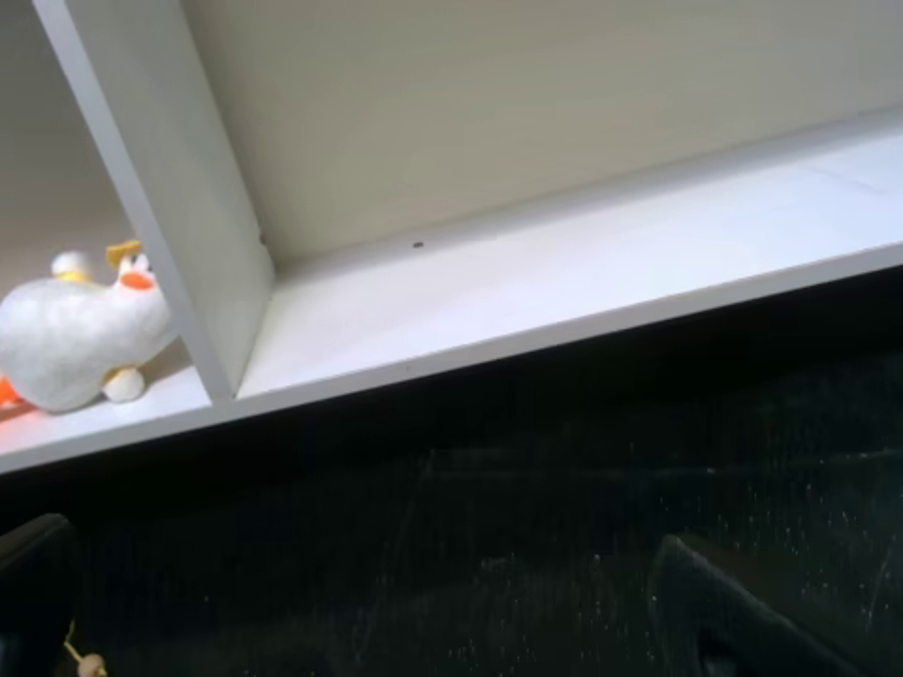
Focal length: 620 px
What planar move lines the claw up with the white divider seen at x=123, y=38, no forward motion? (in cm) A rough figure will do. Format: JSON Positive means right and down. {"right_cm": -12, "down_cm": -6}
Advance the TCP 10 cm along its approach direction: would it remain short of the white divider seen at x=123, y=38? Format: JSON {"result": true}
